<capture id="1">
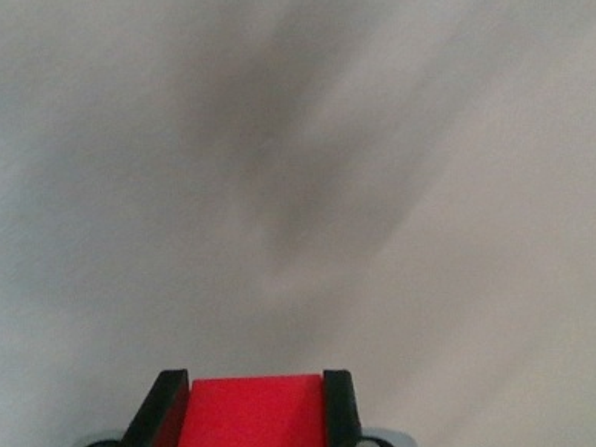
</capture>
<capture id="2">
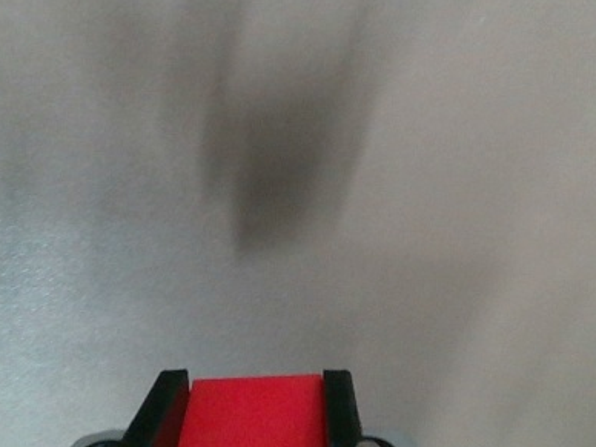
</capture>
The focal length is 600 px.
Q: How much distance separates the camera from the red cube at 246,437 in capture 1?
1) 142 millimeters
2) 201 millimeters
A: 1) 142 millimeters
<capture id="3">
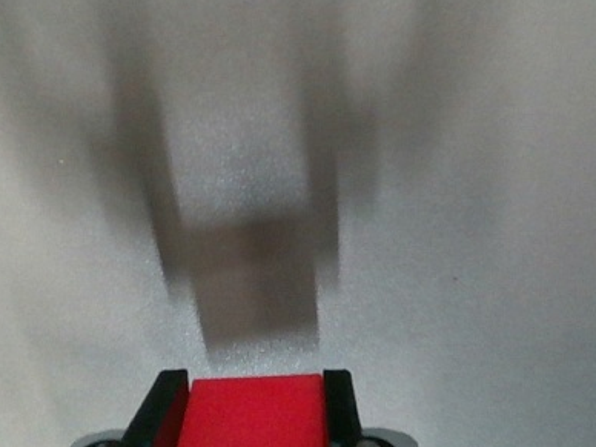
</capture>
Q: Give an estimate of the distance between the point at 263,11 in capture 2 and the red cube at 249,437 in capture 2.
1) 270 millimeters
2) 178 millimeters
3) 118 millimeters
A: 3) 118 millimeters
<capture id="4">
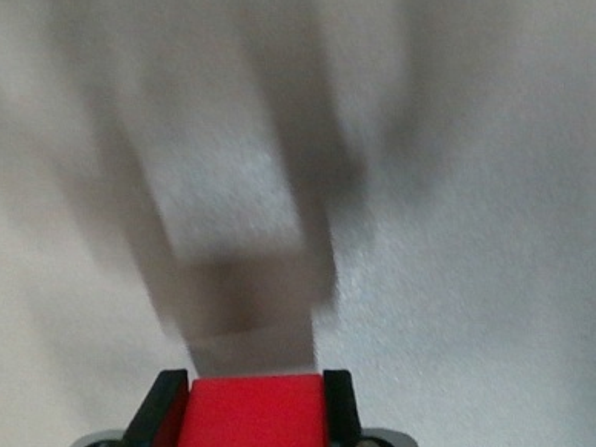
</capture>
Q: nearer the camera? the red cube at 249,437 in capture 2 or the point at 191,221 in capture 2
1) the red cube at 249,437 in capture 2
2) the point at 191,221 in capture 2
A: 1) the red cube at 249,437 in capture 2
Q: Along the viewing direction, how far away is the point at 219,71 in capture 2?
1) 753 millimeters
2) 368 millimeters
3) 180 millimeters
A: 3) 180 millimeters
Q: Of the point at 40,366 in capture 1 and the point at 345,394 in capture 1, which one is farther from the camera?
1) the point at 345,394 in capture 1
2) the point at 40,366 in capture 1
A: 2) the point at 40,366 in capture 1
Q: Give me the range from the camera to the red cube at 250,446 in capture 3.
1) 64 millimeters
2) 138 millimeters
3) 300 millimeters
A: 2) 138 millimeters
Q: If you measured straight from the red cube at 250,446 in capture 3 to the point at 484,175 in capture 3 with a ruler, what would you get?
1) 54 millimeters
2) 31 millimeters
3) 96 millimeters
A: 3) 96 millimeters
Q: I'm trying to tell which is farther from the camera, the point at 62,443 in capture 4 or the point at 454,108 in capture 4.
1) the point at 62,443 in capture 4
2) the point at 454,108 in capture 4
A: 1) the point at 62,443 in capture 4
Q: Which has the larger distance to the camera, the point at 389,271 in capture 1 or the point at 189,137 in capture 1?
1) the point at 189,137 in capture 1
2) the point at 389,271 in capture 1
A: 2) the point at 389,271 in capture 1
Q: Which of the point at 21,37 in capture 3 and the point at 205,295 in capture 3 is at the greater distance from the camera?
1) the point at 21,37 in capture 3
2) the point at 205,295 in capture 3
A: 2) the point at 205,295 in capture 3
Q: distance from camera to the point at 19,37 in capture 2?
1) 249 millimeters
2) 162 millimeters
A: 2) 162 millimeters
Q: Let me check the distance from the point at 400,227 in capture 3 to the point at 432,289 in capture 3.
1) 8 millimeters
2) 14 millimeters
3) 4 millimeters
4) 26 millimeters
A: 4) 26 millimeters
